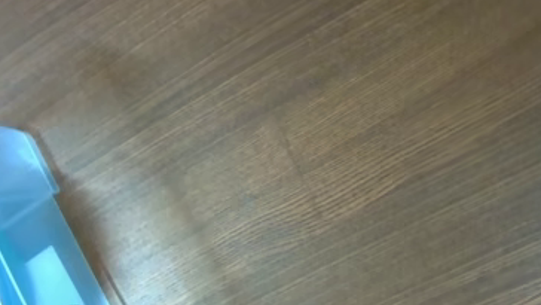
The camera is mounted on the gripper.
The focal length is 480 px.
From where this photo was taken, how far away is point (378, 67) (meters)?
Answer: 0.374 m, roughly.
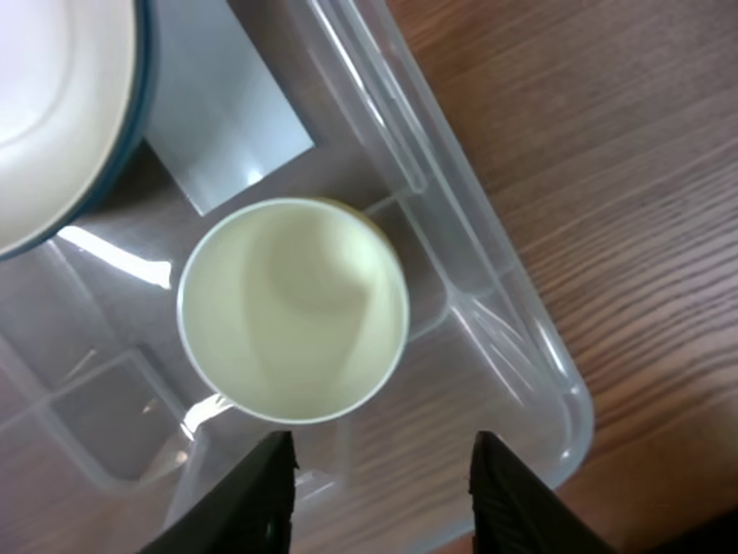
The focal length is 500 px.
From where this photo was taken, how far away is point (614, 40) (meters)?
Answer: 0.245 m, roughly.
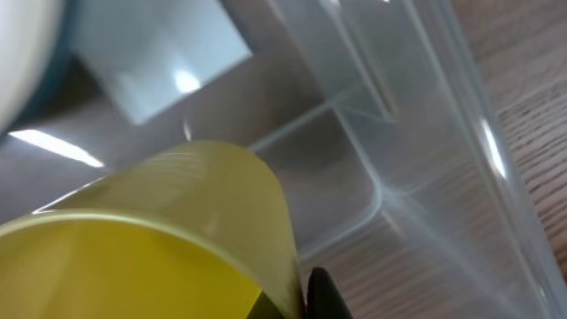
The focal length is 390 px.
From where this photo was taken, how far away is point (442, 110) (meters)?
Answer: 0.223 m, roughly.
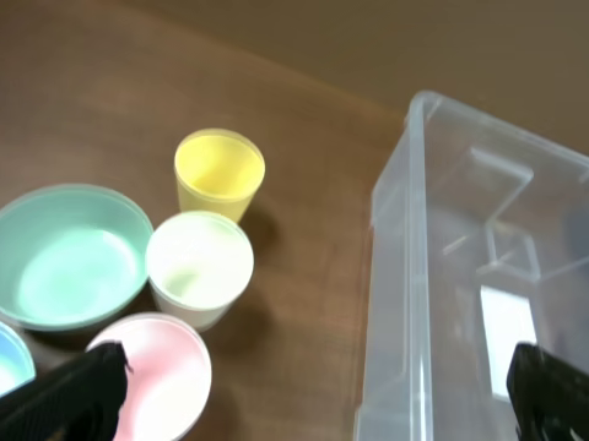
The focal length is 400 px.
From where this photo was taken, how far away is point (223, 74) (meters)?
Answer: 0.550 m, roughly.
